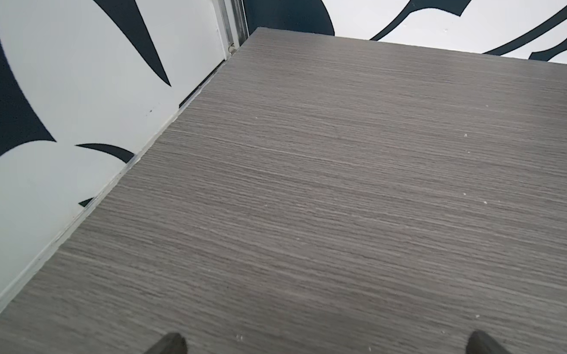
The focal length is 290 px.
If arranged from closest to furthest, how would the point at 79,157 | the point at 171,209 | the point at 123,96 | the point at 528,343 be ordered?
the point at 528,343
the point at 171,209
the point at 79,157
the point at 123,96

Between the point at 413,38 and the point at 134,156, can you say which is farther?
the point at 413,38

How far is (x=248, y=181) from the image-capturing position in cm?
24.1

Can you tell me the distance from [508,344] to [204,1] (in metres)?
0.461

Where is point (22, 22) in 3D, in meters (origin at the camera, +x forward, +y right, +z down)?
(0.241, -0.189, -0.105)

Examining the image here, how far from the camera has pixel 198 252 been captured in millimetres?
201

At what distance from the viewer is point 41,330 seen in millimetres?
180

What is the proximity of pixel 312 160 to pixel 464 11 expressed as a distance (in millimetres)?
288

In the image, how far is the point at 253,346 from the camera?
0.155m

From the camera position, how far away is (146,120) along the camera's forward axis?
353 mm

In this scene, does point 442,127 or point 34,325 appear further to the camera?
point 442,127

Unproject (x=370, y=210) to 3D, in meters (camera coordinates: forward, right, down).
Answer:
(0.206, 0.065, 0.023)

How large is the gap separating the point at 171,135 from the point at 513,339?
0.303 m

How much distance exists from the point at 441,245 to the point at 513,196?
3.05 inches

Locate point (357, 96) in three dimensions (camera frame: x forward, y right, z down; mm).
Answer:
(310, 81, -81)

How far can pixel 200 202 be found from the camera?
0.232 meters

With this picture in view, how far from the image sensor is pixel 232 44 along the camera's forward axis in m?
0.457

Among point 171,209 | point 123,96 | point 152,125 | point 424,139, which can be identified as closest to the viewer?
point 171,209

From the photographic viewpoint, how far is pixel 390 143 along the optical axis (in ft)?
0.833

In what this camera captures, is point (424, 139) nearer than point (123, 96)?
Yes

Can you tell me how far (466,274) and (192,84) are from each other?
378 mm

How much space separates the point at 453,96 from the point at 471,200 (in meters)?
0.142

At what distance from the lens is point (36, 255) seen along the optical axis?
10.55 inches
